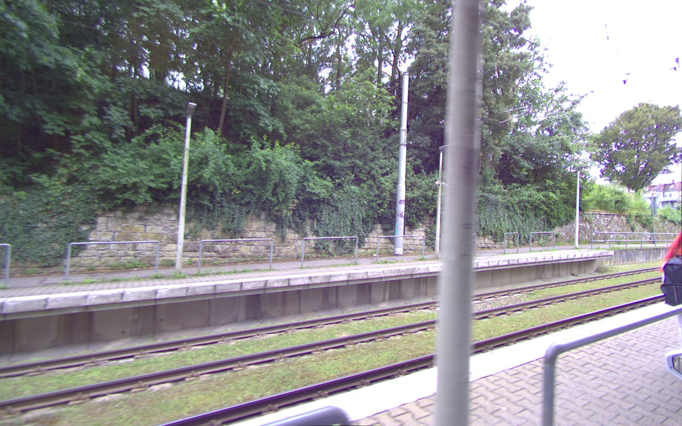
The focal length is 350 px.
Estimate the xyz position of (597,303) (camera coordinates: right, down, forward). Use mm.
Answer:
(7634, 2546, 10506)

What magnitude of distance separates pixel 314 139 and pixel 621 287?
41.7 ft

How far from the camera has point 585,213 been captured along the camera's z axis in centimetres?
2410

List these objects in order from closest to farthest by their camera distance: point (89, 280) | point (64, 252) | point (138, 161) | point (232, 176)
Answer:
point (89, 280), point (64, 252), point (138, 161), point (232, 176)

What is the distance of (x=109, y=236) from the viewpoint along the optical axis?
10.1m

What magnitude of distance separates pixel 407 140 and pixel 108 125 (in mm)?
12591

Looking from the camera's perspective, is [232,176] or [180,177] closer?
[180,177]

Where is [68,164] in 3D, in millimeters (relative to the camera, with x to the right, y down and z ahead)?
(-7945, -1423, 10084)

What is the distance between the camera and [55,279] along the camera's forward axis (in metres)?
8.66

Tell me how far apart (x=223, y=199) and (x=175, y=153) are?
6.66 ft

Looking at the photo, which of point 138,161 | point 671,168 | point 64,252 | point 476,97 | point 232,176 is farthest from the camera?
point 671,168

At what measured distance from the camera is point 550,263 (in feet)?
53.5

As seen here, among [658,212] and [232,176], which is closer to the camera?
[232,176]

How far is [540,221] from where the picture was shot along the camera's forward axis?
21.2 metres

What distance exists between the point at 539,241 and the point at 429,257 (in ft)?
36.1

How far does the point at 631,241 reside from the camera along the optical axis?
78.7ft

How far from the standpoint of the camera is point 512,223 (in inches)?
768

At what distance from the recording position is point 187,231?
11170 mm

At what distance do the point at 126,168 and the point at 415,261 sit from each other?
9.49m

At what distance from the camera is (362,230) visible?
1456cm

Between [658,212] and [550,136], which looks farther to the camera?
[658,212]

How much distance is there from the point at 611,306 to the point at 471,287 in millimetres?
4380

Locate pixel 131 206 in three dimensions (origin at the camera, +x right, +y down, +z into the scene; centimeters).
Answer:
(-632, -28, 1044)
